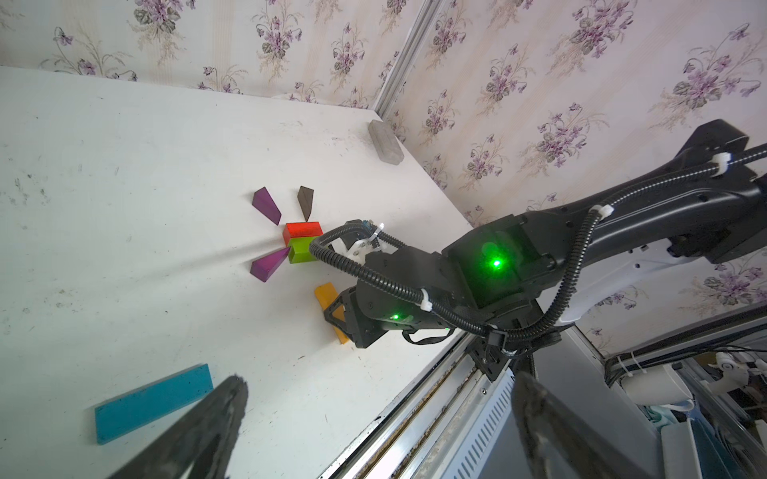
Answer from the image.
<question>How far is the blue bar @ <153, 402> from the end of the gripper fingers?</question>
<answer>It's 0.301 m.</answer>
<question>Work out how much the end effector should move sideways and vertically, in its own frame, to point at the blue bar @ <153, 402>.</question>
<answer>You'd move 0.224 m left and 0.171 m down.</answer>
